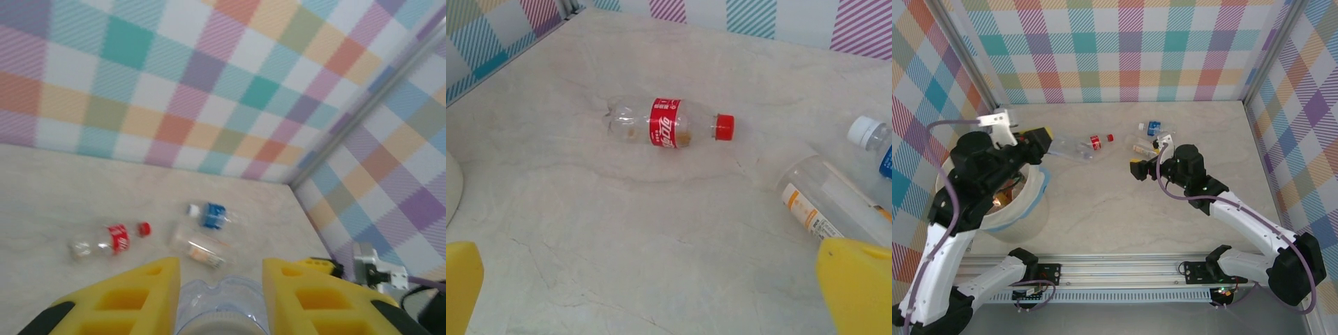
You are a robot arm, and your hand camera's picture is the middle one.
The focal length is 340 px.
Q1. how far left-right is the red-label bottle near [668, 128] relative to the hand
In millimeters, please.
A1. 27 mm to the right

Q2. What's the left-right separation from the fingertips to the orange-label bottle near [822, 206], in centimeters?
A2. 15.6 cm to the right

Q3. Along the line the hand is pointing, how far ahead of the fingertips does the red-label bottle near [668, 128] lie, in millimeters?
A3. approx. 283 mm

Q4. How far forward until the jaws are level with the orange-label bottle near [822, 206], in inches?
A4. approx. 6.6 in

